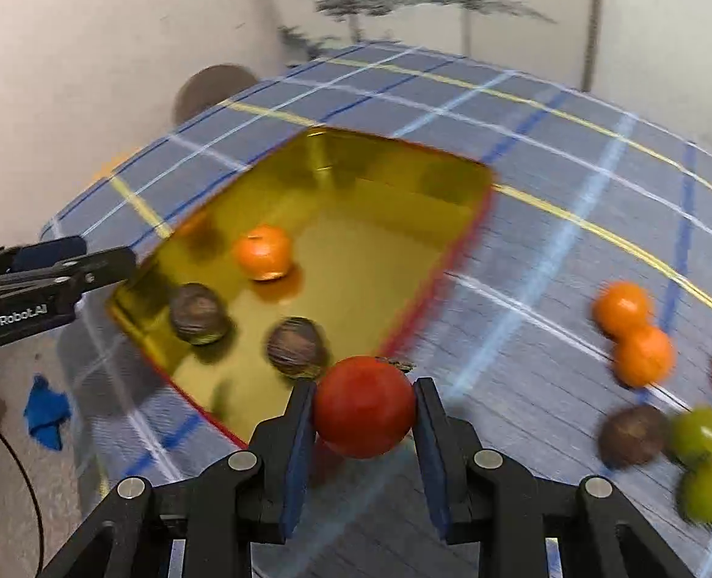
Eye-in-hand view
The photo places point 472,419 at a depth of one hundred eighty-six millimetres.
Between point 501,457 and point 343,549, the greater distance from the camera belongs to point 343,549.
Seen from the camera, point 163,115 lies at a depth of one thousand four hundred two millimetres.
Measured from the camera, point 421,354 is two hundred seventeen millimetres away.
